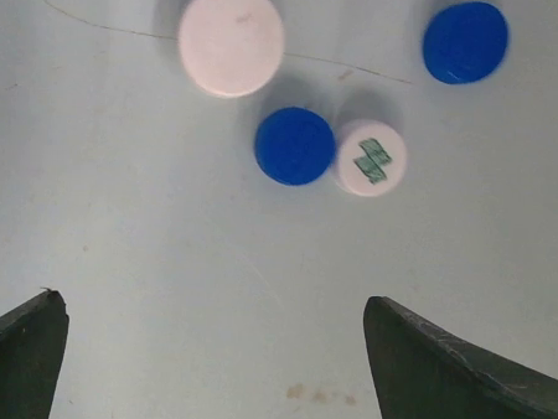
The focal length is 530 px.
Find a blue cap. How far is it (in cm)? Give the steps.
Location: (465, 36)
Opposite edges: (423, 47), (507, 38)
Size in the image = sqrt((507 - 423)^2 + (47 - 38)^2) = 84 px
True size: about 3.1 cm
Depth = focal length * true size / size in the image = 530 * 3.1 / 84 = 19.6 cm
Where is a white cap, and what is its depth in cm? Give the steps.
Location: (232, 30)
Opposite edges: (179, 40), (284, 40)
Size in the image = 284 - 179 = 105 px
True size: about 3.8 cm
Depth = focal length * true size / size in the image = 530 * 3.8 / 105 = 19.2 cm
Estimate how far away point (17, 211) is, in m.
0.210
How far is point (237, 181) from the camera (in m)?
0.218
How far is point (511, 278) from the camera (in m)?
0.246
